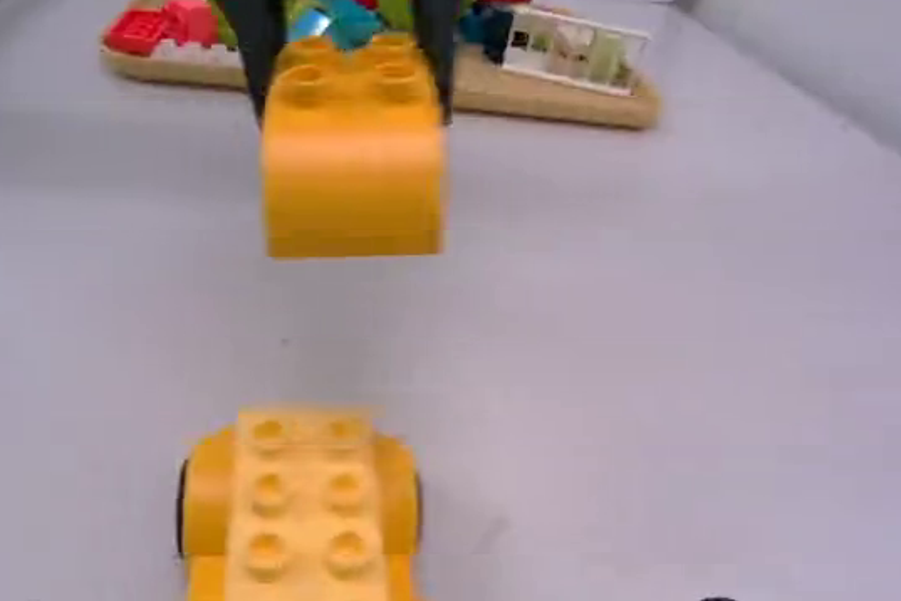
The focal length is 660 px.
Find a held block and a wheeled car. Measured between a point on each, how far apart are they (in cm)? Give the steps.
Held block: at (353, 165), depth ≈ 11.8 cm
Wheeled car: at (311, 559), depth ≈ 13.1 cm
Difference across the image ≈ 7.4 cm
Depth difference = 13.1 - 11.8 = 1.3 cm
Distance = √(difference across the image² + depth difference²) = √(7.4² + 1.3²) = 7.5 cm
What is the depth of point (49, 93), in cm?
38.3
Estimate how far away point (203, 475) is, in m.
0.153
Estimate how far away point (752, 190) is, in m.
0.394
